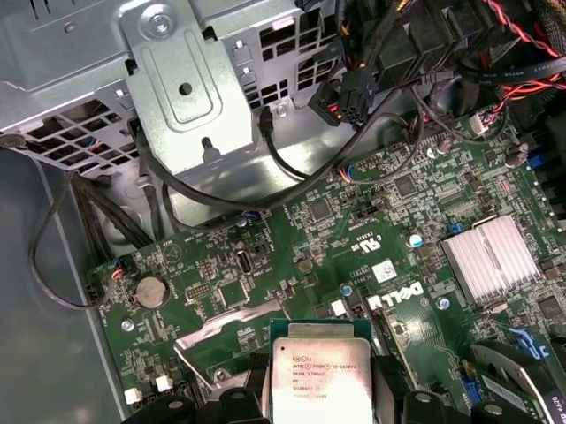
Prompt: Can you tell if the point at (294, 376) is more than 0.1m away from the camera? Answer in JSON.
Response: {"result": true}

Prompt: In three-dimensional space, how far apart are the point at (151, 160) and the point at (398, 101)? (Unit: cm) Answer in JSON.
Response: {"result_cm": 17.1}

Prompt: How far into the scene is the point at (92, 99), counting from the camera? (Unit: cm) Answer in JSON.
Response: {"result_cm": 16.6}

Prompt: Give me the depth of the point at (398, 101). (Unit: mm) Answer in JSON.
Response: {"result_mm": 242}

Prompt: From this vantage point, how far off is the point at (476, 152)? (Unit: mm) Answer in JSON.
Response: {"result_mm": 231}

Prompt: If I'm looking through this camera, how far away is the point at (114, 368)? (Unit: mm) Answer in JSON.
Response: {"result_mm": 223}

